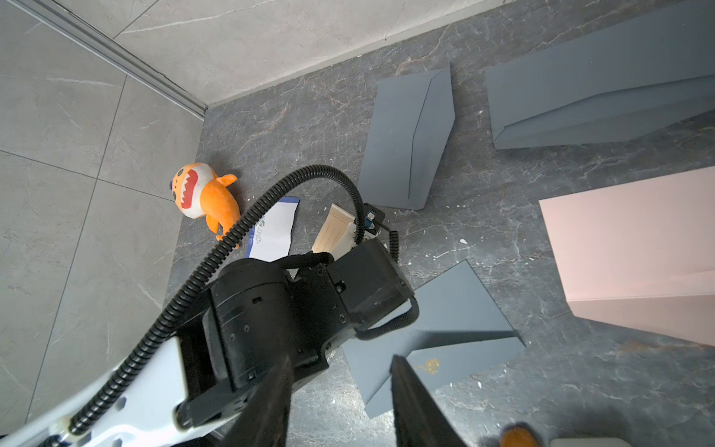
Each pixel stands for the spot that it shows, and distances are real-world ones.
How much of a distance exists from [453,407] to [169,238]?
2.574 ft

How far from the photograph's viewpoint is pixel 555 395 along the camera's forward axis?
0.27 m

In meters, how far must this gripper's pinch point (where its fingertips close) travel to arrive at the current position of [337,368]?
0.34

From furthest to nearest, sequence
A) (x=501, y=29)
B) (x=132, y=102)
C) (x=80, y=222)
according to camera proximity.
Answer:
(x=132, y=102)
(x=80, y=222)
(x=501, y=29)

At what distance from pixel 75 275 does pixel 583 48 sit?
993mm

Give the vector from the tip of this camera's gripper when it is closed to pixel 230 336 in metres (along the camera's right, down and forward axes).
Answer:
(-0.065, 0.009, 0.046)

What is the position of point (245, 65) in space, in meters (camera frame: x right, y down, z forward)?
(-0.236, -0.355, 0.598)

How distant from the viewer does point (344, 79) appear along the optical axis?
0.50 metres

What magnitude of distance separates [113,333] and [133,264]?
6.37 inches

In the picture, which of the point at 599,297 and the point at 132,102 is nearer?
the point at 599,297

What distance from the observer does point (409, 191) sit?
15.21 inches

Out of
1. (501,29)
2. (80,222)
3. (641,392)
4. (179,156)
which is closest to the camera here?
(641,392)

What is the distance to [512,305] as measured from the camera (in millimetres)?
298

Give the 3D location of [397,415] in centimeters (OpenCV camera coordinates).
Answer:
(1.7, 5.7, 8.0)

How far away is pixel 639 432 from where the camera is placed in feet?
0.77

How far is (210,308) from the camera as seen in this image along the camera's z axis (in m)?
0.15

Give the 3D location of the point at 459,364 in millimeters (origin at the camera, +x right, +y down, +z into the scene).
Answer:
(143, 163, 310)

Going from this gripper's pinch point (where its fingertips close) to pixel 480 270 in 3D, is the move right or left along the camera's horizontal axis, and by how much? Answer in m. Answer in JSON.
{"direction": "right", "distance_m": 0.174}

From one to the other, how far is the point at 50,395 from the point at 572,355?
940mm

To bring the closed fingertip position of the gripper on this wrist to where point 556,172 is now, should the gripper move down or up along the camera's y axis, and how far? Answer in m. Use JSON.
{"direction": "up", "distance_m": 0.109}

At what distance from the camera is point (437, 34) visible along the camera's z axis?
41.7cm

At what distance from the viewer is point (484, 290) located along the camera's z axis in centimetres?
31.3

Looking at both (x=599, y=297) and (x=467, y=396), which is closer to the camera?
(x=599, y=297)

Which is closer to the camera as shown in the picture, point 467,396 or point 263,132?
point 467,396

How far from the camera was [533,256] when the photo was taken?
0.30 m

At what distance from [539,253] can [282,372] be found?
0.33 metres

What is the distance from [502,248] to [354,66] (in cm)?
40.7
